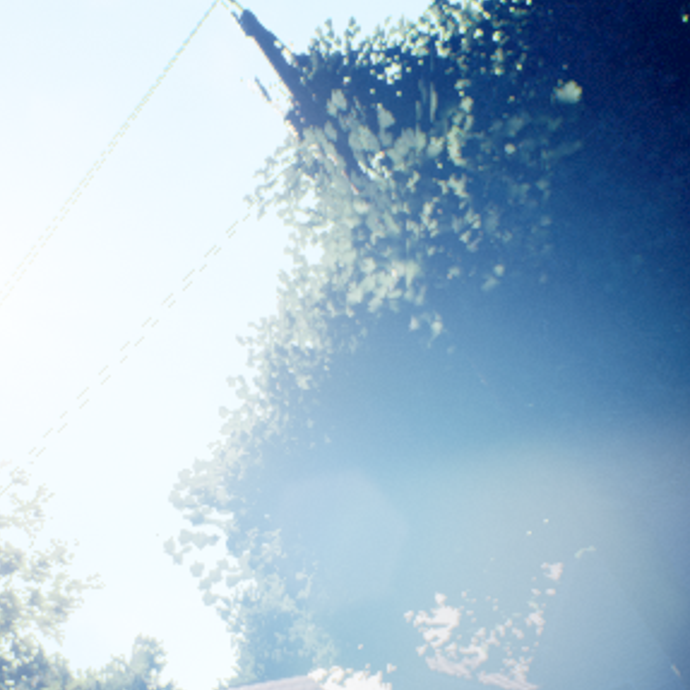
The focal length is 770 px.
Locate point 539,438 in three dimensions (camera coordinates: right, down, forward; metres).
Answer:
(1.90, 1.00, 7.92)

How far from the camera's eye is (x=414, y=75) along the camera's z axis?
12.2 m

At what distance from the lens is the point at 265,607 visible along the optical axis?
69787 millimetres

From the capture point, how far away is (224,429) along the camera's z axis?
1129cm

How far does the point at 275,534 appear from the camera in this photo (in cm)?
1305

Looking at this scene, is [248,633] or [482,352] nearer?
[482,352]

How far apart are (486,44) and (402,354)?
5814 millimetres

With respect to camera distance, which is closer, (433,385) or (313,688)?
(433,385)

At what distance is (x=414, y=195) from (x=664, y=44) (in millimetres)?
3292

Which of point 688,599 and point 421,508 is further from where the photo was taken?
point 688,599

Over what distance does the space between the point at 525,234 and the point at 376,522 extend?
4356mm

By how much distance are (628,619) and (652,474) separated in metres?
11.4

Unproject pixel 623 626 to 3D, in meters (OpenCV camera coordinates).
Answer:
(6.80, 7.03, 18.96)

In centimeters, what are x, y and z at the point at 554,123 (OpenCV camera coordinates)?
(179, -186, 761)

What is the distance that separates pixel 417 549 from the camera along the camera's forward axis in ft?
36.2

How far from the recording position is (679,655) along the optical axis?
6.74 meters

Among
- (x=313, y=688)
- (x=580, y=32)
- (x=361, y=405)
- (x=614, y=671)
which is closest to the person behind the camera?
(x=580, y=32)

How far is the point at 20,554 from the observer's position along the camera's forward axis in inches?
995

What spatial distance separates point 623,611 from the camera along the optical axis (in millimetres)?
19061

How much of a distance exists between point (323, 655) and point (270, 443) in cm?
736

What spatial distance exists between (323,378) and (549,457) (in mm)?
5077

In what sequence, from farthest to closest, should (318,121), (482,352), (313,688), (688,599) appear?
(313,688), (688,599), (318,121), (482,352)

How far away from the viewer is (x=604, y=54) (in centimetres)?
898
